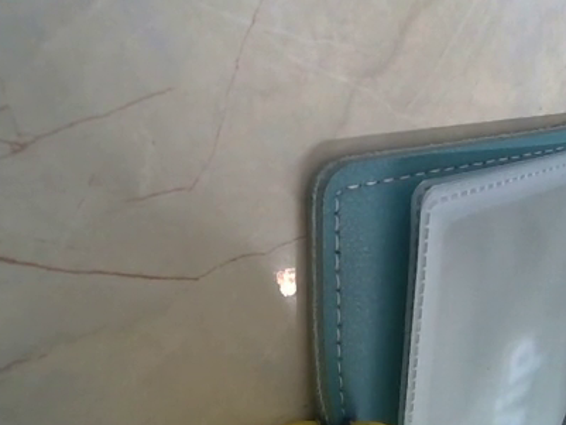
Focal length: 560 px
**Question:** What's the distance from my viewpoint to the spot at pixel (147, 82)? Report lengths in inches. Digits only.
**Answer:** 2.5

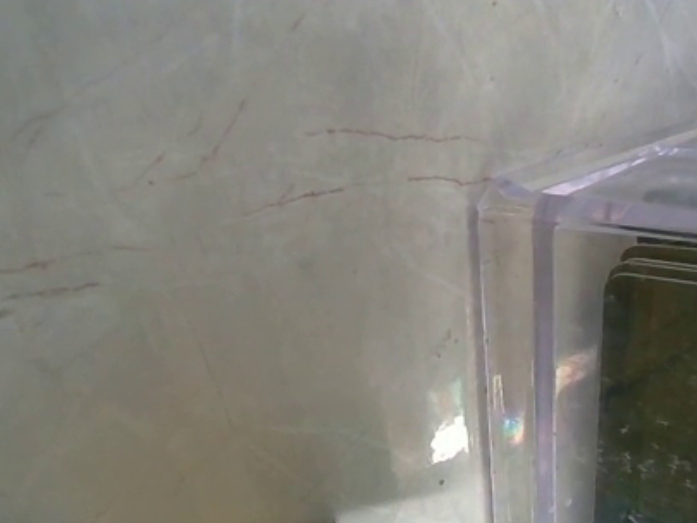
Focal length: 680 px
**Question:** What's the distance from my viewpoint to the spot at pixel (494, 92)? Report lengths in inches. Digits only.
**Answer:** 3.4

